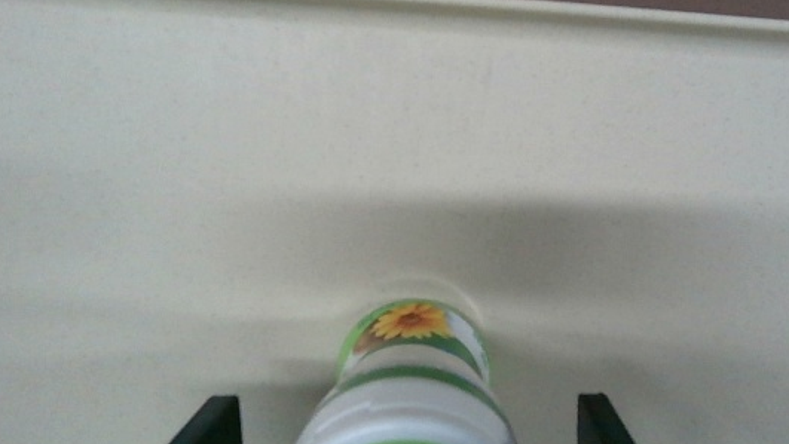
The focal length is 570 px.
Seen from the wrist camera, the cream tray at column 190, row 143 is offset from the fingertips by 2.9 inches left.
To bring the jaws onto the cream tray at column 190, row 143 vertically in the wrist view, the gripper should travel 2.7 inches up.
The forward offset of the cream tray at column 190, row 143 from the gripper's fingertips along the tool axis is 1.4 inches.
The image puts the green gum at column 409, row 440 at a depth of 4.4 inches.
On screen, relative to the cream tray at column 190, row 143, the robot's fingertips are lower.
